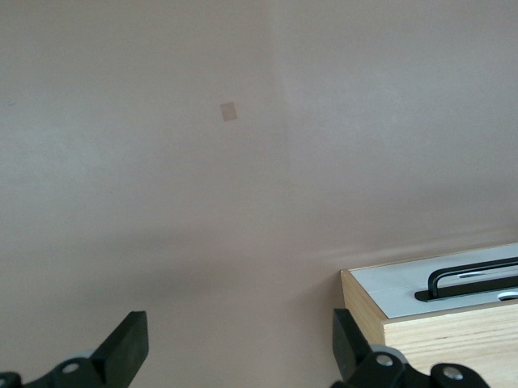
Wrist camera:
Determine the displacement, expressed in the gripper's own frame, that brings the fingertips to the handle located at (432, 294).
right by 0.237 metres, down by 0.088 metres, forward by 0.242 metres

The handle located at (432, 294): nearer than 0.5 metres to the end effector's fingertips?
yes

